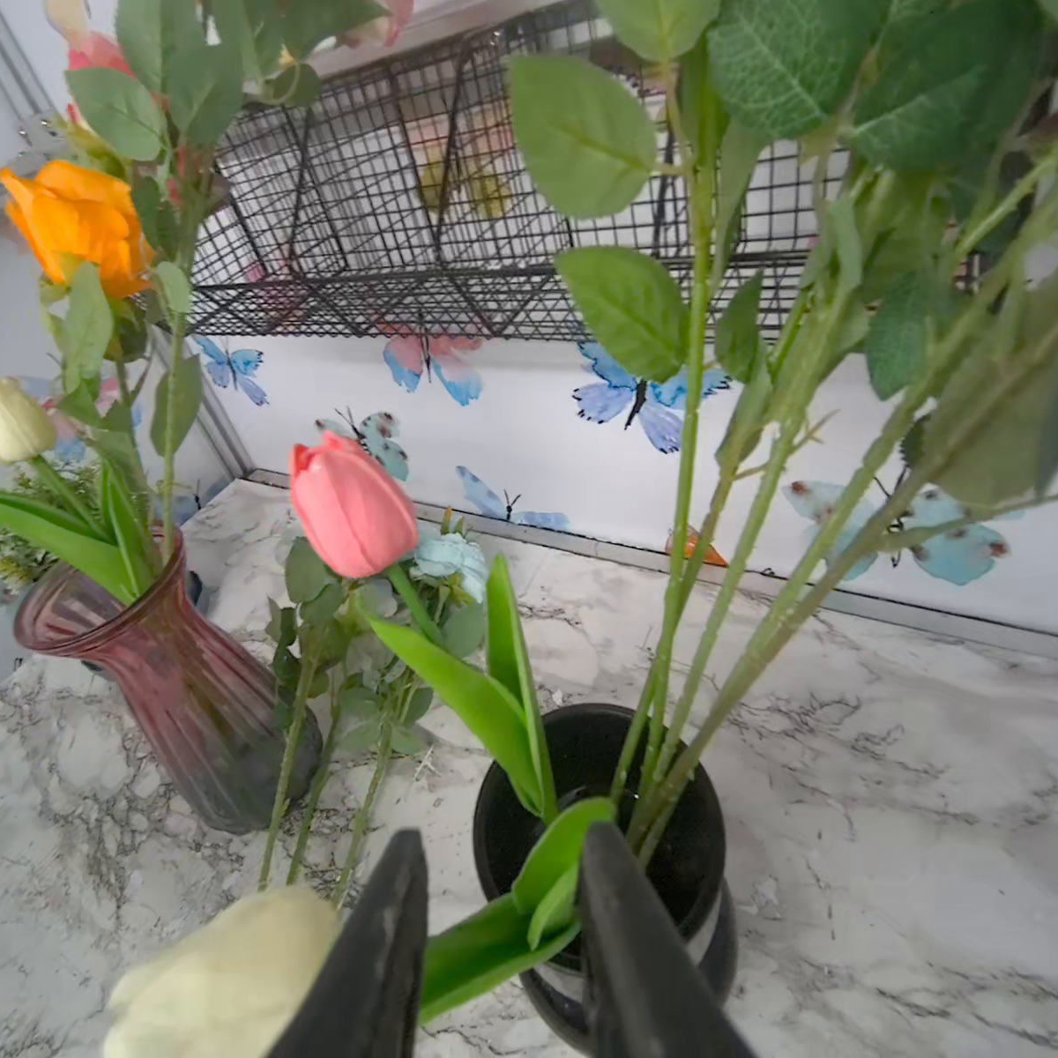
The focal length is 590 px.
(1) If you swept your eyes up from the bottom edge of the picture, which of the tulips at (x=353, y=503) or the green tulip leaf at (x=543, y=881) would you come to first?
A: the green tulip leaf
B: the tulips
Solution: A
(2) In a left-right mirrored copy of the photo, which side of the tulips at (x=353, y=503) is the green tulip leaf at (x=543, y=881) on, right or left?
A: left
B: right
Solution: A
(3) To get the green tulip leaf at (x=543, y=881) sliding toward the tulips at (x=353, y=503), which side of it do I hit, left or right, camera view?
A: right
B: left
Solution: A
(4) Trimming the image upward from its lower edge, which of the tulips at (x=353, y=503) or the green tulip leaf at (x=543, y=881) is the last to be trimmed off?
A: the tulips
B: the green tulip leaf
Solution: A
